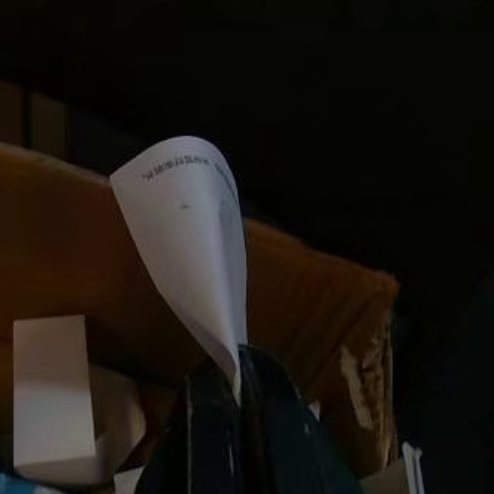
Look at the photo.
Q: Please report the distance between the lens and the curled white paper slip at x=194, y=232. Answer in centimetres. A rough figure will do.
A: 10 centimetres
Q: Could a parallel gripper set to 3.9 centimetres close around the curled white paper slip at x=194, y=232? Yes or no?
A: yes
